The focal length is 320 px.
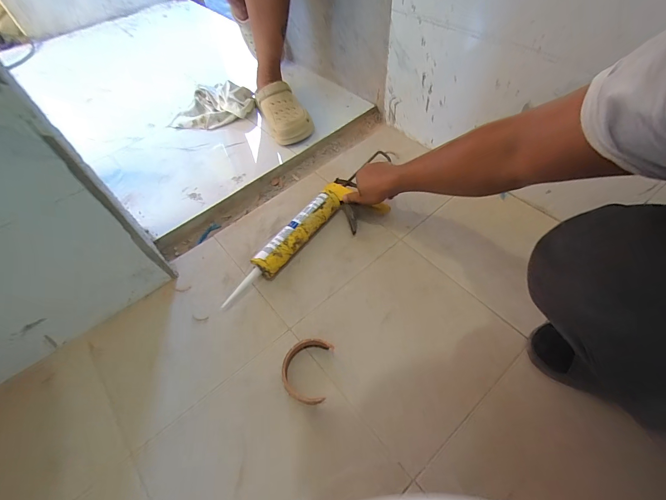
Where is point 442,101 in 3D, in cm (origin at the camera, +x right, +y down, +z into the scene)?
(25.2, -34.0, 73.4)

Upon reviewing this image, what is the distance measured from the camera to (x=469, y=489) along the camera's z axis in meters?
0.436

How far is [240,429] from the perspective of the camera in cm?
49.7

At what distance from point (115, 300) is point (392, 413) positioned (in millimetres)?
537

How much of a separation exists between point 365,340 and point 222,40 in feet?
4.709

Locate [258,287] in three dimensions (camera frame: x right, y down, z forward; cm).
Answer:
(-15.0, 7.6, 64.1)

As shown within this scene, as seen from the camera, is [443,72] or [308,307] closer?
[308,307]

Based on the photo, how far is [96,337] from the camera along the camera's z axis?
594 mm

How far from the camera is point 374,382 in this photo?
1.748 ft

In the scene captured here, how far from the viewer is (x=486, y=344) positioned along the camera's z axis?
55.6 centimetres

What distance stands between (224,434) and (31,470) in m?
0.283

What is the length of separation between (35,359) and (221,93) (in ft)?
2.521

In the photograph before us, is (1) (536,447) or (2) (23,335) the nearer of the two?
(1) (536,447)

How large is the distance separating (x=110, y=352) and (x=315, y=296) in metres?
0.381

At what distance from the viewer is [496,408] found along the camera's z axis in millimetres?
492

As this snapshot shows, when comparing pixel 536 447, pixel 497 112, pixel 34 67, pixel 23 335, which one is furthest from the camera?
pixel 34 67

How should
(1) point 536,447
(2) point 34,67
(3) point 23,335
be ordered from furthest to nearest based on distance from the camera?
(2) point 34,67
(3) point 23,335
(1) point 536,447

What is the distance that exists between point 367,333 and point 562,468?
0.331 m

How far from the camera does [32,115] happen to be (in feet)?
1.212

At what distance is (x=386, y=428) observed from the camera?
19.45 inches

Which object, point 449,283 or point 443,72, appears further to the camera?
point 443,72

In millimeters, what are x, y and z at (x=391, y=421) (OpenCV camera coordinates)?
(91, 268, 499)

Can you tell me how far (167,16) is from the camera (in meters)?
1.270
